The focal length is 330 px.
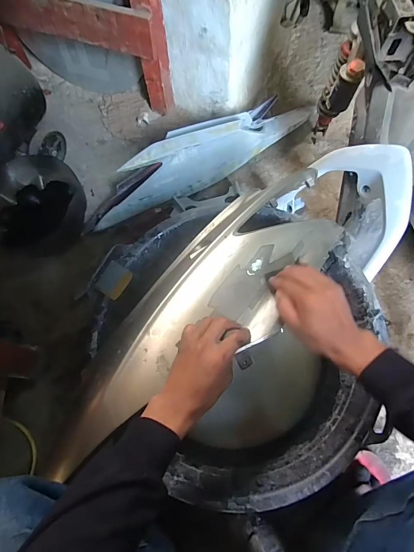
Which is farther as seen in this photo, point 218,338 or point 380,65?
point 380,65

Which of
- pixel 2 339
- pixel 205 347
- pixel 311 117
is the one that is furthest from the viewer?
pixel 311 117

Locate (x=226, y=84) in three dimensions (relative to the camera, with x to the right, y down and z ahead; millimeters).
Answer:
(50, -495, 842)

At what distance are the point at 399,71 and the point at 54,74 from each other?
0.97 meters

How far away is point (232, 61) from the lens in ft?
2.61

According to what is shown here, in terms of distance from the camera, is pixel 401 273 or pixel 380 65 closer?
pixel 380 65

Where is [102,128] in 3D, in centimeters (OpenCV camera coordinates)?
(-31.0, -43.8, 96.9)

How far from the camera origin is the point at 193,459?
1.710 feet

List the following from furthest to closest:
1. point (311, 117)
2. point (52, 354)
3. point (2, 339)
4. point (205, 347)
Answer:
point (311, 117) > point (52, 354) > point (2, 339) > point (205, 347)

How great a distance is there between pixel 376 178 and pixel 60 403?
0.80 metres

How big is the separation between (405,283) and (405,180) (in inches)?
12.83

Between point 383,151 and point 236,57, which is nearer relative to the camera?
point 383,151

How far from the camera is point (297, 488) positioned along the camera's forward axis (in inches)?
17.75

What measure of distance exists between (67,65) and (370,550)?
1.27 meters

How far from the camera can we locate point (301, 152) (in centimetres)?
93.9

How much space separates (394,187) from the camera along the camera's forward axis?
1.927 ft

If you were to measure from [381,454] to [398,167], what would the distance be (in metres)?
0.57

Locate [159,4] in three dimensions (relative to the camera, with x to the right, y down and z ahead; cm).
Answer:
(-10.1, -58.0, 69.7)

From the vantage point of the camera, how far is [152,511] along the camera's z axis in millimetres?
309

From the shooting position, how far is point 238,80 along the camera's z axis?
0.87 metres

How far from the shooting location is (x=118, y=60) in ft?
2.87

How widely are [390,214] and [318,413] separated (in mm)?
385

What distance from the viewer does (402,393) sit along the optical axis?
1.161 feet
